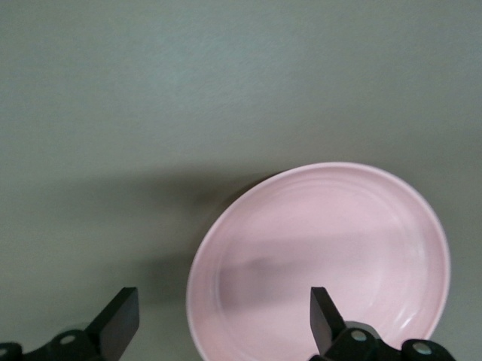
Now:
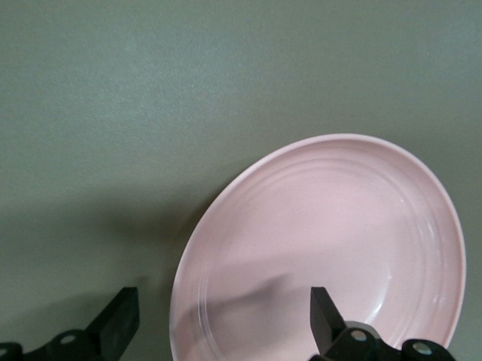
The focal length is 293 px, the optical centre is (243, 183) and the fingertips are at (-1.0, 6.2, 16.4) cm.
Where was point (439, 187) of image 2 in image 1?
[429, 212]
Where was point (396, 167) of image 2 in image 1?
[392, 191]
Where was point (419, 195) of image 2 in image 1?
[411, 216]
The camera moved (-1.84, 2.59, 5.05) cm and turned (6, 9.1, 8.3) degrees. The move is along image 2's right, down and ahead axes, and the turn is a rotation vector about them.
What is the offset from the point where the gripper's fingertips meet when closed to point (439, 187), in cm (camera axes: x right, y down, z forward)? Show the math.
Match in image 1: (429, 212)
Lens distortion: small
Without the rotation = (429, 212) rotated by (-6, -9.1, -8.3) degrees = (375, 217)
Shift in x = 375 - 439 = -64 px
Pixels from centre = 375 - 243 = 132 px
Depth = (focal length · move right - pixels from centre · move ahead) / shift = (293 · (-1.84) - 132 · 5.05) / (-64) = (-539.12 - 666.6) / (-64) = -1205.72 / (-64) = 18.8 cm
Right of the camera ≈ 12.7 cm
Down from the camera ≈ 0.3 cm
Offset = (right, down, depth) - fingertips = (12.7, 0.3, 18.8) - (-1.0, 6.2, 16.4) = (13.7, -5.9, 2.4) cm
Would the fingertips close on that exact spot? no
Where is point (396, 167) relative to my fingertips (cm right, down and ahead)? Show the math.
Match in image 1: (392, 191)
Lens distortion: small
Without the rotation = (392, 191) rotated by (-6, -9.1, -8.3) degrees = (340, 203)
Shift in x = 340 - 396 = -56 px
Pixels from centre = 340 - 243 = 97 px
Depth = (focal length · move right - pixels from centre · move ahead) / shift = (293 · (-1.84) - 97 · 5.05) / (-56) = (-539.12 - 489.85) / (-56) = -1028.97 / (-56) = 18.4 cm
Right of the camera = (x - centre x) · depth / focal length = (396 - 243) · 18.4 / 293 = 9.6 cm
Down from the camera = (y - centre y) · depth / focal length = (167 - 183) · 18.4 / 293 = -1.0 cm
Offset = (right, down, depth) - fingertips = (9.6, -1.0, 18.4) - (-1.0, 6.2, 16.4) = (10.6, -7.2, 2.0) cm
Would the fingertips close on that exact spot? no
